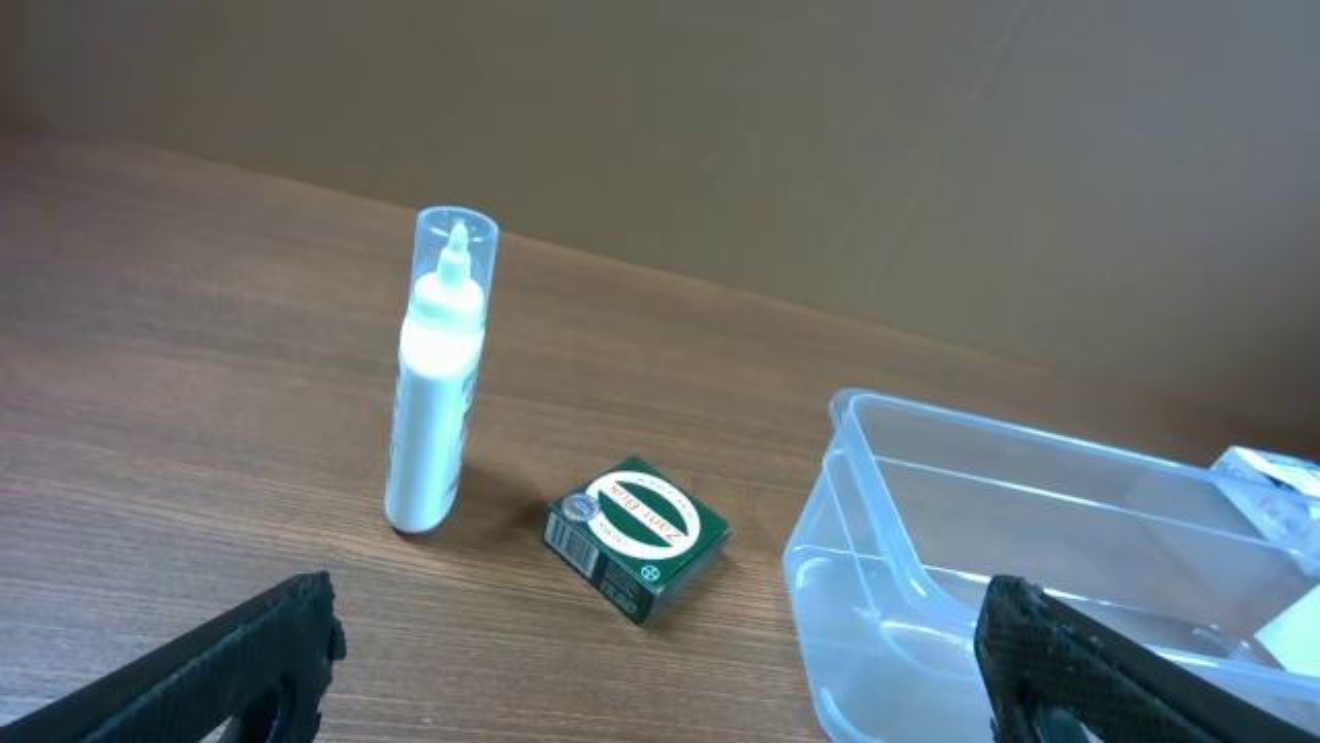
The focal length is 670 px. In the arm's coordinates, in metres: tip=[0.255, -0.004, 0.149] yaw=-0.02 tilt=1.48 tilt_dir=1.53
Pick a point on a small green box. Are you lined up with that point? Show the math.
Small green box: pixel (634, 533)
Where the gripper would land if lowered straight down: below the image
Offset right in the image: about 0.027 m
Offset up in the image: about 0.153 m
Image right, in the arm's axes = (cos(yaw), sin(yaw)) = (cos(-0.02), sin(-0.02)) = (1.000, -0.020)
Image up, in the arm's axes = (-sin(yaw), cos(yaw)) = (0.020, 1.000)
Move = offset right * image right + offset up * image up = 0.027 * (1.000, -0.020) + 0.153 * (0.020, 1.000) = (0.030, 0.152) m
New position = tip + move = (0.255, -0.004) + (0.030, 0.152) = (0.285, 0.148) m
Length of the move = sqrt(0.030^2 + 0.152^2) = 0.155 m
Lined up (within 0.02 m)? 0.155 >= 0.02, so no
